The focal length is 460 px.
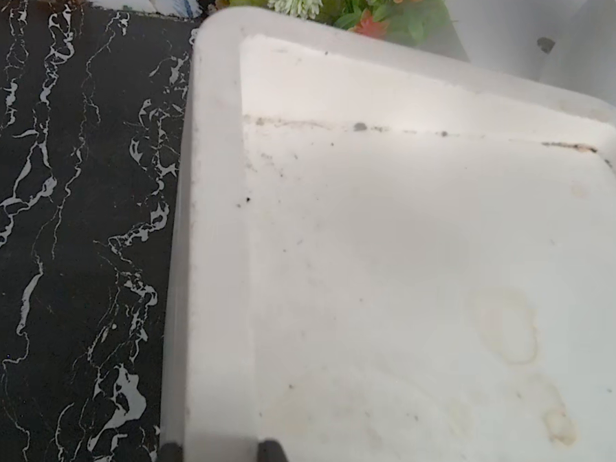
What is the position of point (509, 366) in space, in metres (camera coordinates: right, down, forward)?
(0.059, 0.038, 0.156)

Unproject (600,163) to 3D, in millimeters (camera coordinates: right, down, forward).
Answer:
(126, -29, 231)

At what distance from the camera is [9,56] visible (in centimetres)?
43.4

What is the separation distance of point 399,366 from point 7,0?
1.883ft

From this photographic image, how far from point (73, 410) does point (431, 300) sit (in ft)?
0.91

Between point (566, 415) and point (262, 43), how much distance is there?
0.14 meters

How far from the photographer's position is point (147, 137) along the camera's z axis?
1.424ft

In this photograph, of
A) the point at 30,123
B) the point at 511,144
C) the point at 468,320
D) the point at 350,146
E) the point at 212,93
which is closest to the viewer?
the point at 212,93

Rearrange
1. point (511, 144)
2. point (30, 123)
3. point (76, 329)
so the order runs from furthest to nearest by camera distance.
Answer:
point (30, 123), point (76, 329), point (511, 144)

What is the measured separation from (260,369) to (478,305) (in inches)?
3.06

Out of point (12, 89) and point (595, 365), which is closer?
point (595, 365)

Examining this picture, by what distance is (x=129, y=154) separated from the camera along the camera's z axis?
41.9 centimetres

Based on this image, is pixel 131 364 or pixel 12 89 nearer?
pixel 131 364

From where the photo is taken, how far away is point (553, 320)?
0.565 feet

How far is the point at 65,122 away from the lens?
1.362 ft

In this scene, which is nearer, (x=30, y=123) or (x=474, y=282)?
(x=474, y=282)

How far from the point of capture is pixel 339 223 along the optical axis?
159 mm

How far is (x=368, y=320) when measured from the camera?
0.475ft

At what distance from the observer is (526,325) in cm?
16.7

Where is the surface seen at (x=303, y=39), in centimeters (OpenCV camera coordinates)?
(-0.3, -6.3, 16.0)

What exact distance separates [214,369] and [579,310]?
13.8 cm

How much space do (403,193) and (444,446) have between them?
7.9 cm

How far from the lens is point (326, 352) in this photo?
0.444 feet
